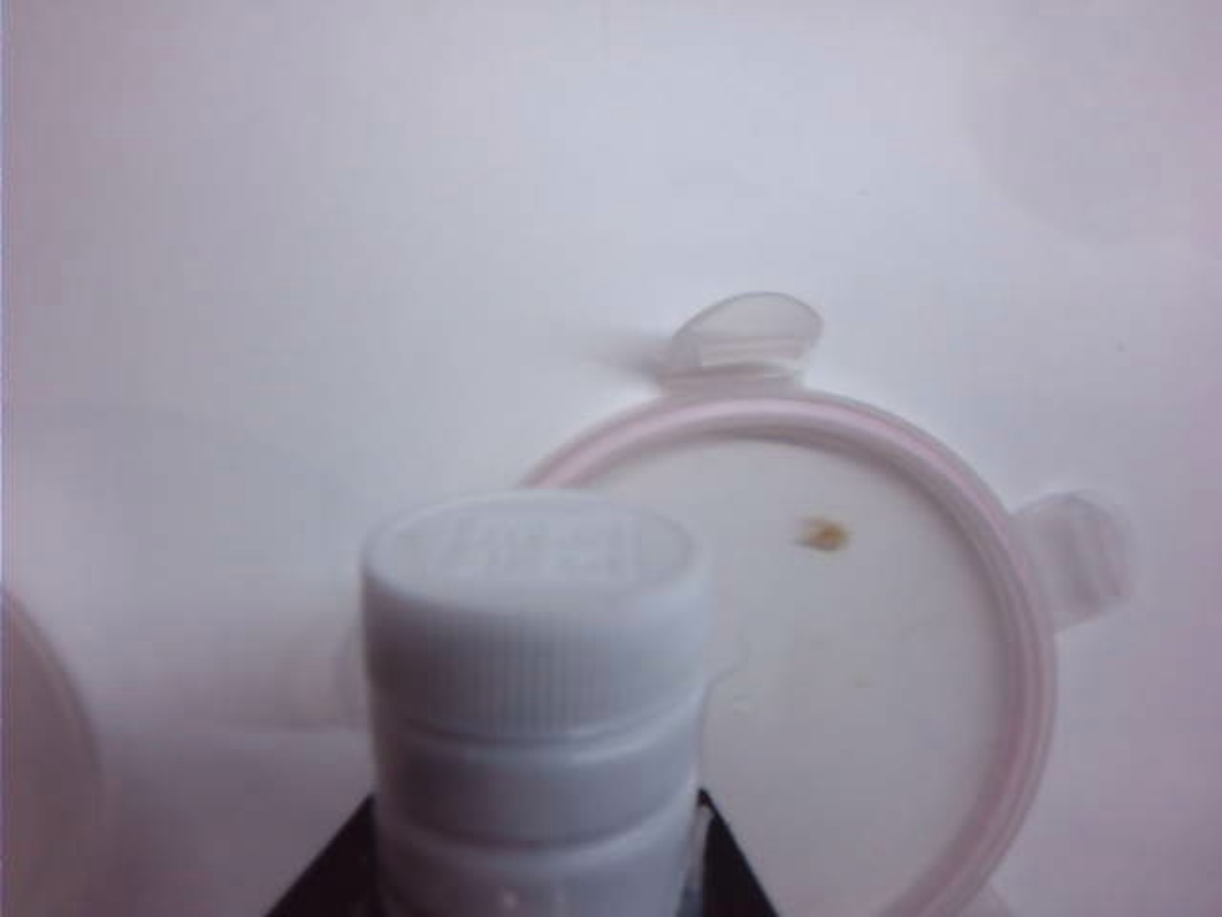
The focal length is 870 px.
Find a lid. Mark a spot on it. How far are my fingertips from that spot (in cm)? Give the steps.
Where the fingertips would meet: at (540, 794), depth ≈ 9.6 cm
Lid: at (881, 702), depth ≈ 22.1 cm
Ahead = object depth - fingertip depth = 22.1 - 9.6 = 12.5 cm
Right of the fingertips ≈ 7.5 cm
Down from the fingertips ≈ 2.5 cm
Straight-line distance = √(ahead² + right² + down²) = √(12.5² + 7.5² + 2.5²) = 14.8 cm
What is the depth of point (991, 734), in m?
0.227
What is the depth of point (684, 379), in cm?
20.5
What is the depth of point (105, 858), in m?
0.194
